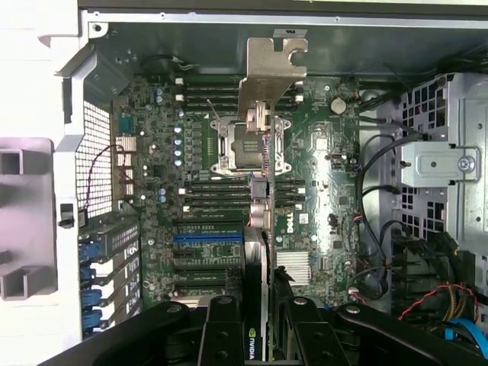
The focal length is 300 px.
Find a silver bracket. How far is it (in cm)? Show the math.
Location: (432, 164)
Opposite edges: (440, 142), (440, 187)
Size in the image = 187 - 142 = 45 px
True size: about 4.8 cm
Distance = focal length * true size / size in the image = 300 * 4.8 / 45 = 32.0 cm
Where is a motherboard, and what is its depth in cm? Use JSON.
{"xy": [188, 159], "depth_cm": 38.2}
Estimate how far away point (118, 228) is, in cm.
31.5
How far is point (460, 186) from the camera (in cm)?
32.1
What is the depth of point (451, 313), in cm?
31.7
